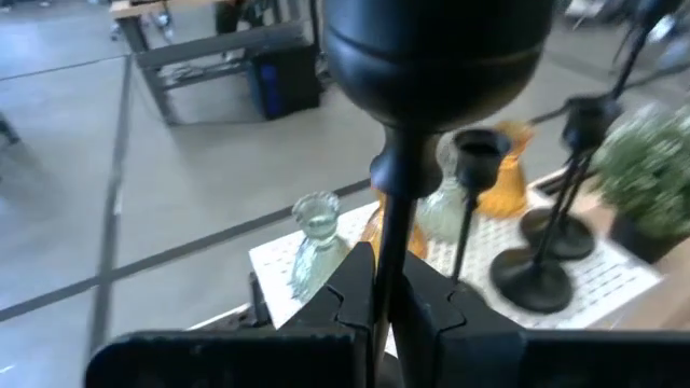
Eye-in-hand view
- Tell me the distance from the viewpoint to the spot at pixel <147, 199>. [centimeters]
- 218.3 centimeters
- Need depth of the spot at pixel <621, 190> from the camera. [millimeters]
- 400 millimeters
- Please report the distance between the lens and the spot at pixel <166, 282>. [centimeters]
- 165.5 centimeters
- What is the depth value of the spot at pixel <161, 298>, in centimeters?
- 159.5 centimeters
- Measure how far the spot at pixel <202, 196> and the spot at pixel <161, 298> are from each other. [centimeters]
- 69.6 centimeters
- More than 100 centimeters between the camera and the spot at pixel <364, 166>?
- yes
